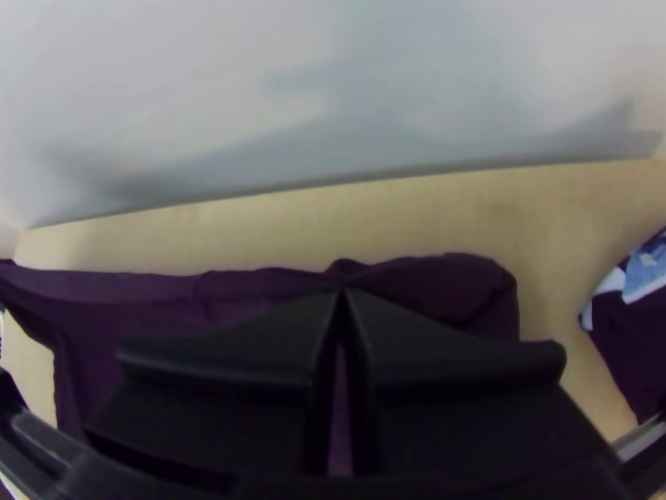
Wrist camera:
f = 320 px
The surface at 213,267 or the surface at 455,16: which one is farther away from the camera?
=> The surface at 213,267.
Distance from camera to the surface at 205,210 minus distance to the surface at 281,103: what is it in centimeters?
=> 6cm.
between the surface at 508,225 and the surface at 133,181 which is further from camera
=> The surface at 133,181.
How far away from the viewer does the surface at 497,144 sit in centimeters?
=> 29cm.
